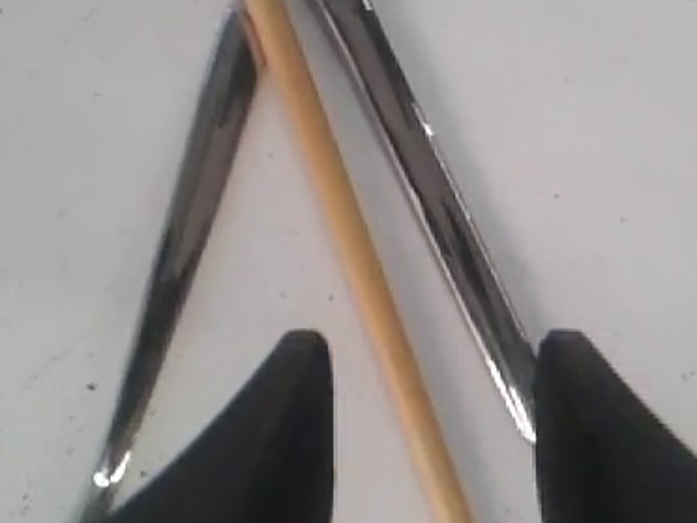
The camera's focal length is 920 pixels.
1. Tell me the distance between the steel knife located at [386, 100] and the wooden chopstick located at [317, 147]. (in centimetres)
Approx. 1.8 centimetres.
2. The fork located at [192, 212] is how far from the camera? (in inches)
Approx. 7.0 inches.
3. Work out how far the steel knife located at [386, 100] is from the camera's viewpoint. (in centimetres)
Approx. 18.8 centimetres.
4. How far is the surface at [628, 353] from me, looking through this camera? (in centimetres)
Approx. 21.0 centimetres.
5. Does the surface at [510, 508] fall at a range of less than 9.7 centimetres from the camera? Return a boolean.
False
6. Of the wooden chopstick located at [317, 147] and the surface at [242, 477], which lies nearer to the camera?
The surface at [242, 477].
